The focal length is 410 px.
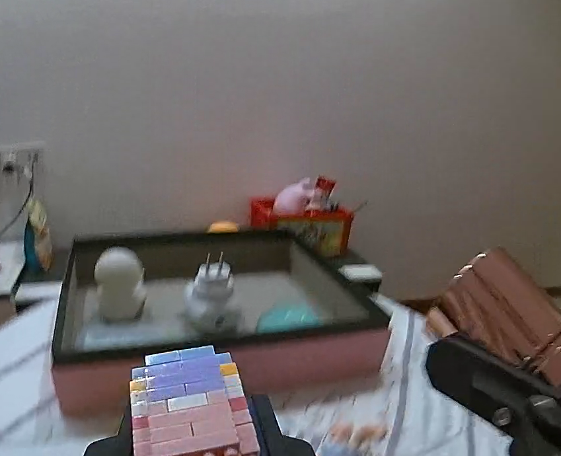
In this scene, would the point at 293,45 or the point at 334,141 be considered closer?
the point at 293,45

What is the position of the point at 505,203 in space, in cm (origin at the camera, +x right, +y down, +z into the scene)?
(125.5, -18.4, 202.0)

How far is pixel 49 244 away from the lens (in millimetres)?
1168

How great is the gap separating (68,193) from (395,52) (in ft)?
4.524

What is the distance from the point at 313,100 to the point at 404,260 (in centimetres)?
85.0

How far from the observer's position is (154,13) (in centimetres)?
118.7

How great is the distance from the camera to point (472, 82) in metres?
1.718

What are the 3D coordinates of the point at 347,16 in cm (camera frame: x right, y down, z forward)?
(29.6, -82.5, 142.8)

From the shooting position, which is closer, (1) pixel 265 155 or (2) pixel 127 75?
(2) pixel 127 75

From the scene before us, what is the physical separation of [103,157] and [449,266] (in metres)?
1.689

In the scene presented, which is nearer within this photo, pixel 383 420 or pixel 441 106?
pixel 383 420

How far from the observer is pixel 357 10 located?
1.434 meters

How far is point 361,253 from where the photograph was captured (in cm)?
176.3

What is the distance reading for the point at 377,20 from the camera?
57.94 inches

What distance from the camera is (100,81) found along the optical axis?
1.194 meters

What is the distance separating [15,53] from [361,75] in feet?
4.087

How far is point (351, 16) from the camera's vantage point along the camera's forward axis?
4.698 ft

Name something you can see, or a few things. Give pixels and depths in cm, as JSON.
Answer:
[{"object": "small doll", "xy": [349, 448], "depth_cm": 21.0}, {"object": "white plug adapter", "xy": [215, 296], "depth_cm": 36.8}, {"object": "tin", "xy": [515, 309], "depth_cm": 11.6}]
